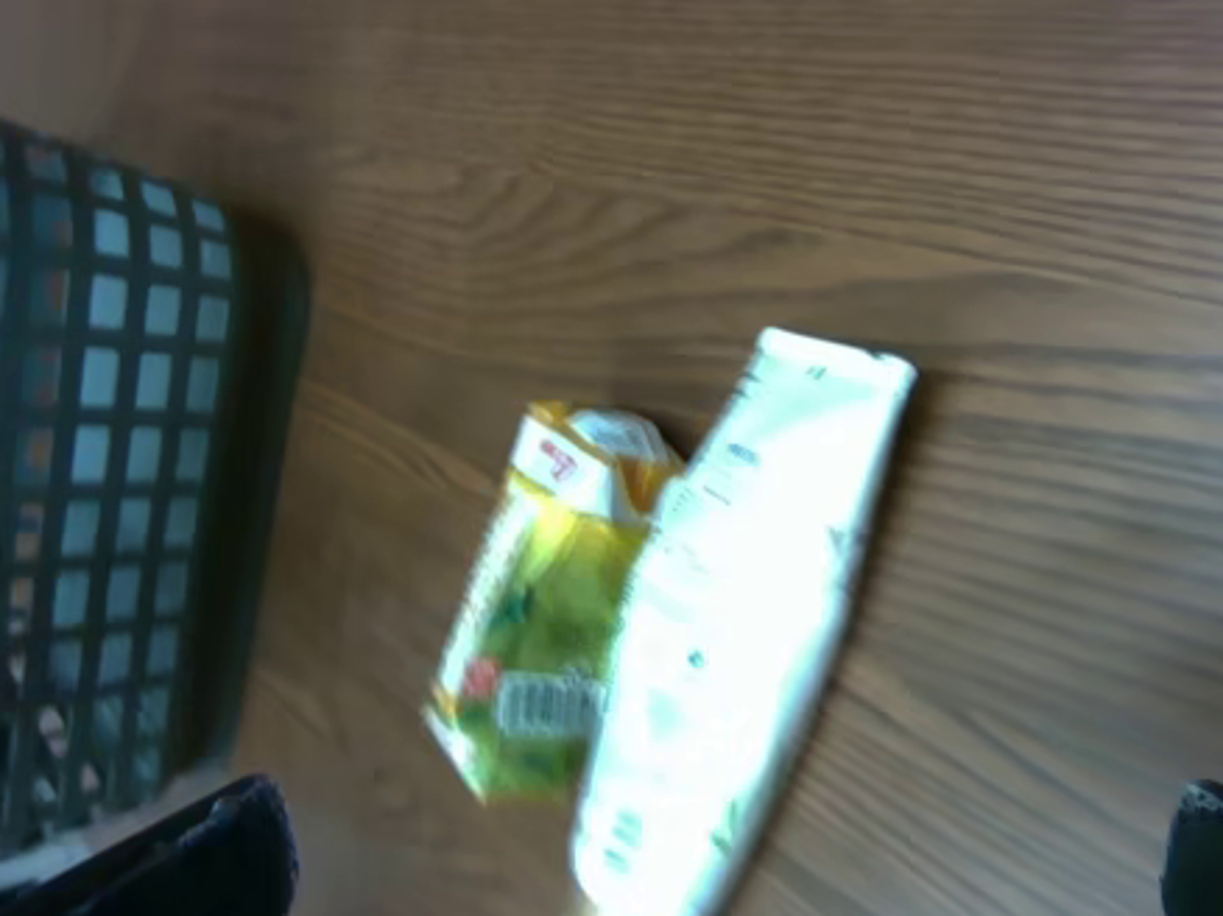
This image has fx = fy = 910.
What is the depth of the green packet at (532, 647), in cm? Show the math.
True size ≈ 13.5 cm
Endpoints: (483, 800), (609, 412)
Size in pixels = sqrt((609 - 483)^2 + (800 - 412)^2) = 408 px
Depth = focal length * true size / size in pixels = 910 * 13.5 / 408 = 30.1 cm
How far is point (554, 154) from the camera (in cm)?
36.7
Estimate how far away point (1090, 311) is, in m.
0.24
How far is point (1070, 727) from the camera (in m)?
0.24
